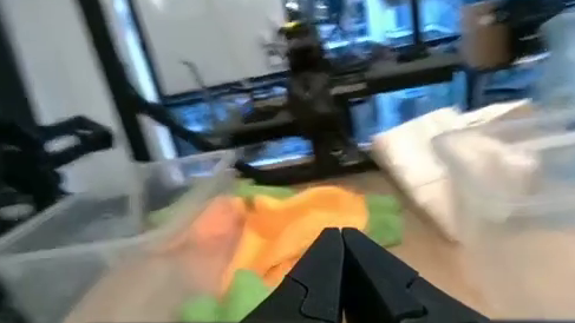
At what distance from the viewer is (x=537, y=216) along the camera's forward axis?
23.9 cm

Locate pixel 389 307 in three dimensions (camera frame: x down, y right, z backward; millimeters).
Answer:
(24, 17, -62)

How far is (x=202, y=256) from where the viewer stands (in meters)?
0.424

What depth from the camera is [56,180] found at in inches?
32.70

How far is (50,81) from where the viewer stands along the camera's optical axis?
258.2 centimetres

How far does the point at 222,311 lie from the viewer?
31.7 cm

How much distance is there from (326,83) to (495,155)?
27.3 centimetres

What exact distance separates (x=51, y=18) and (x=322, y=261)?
3051 mm

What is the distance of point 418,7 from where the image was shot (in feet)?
8.515

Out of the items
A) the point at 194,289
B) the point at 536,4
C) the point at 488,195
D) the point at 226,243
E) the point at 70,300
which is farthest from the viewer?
the point at 536,4

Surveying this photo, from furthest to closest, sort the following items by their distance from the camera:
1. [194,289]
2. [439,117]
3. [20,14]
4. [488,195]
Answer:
1. [20,14]
2. [439,117]
3. [194,289]
4. [488,195]

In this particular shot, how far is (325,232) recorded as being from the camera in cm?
10.1

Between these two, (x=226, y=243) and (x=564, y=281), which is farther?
(x=226, y=243)

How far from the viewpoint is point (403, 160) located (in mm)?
646

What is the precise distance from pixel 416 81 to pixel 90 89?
247.9cm

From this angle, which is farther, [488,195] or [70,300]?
[70,300]

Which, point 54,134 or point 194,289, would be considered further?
point 54,134

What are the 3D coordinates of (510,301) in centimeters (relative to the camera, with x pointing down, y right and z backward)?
(11.4, 18.1, -29.6)

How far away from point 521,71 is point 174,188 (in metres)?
2.219

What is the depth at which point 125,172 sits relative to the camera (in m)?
0.539

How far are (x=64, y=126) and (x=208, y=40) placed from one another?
2.742 meters

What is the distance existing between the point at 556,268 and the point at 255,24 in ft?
10.926

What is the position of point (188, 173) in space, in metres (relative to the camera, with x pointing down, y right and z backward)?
(0.018, -0.136, -0.535)
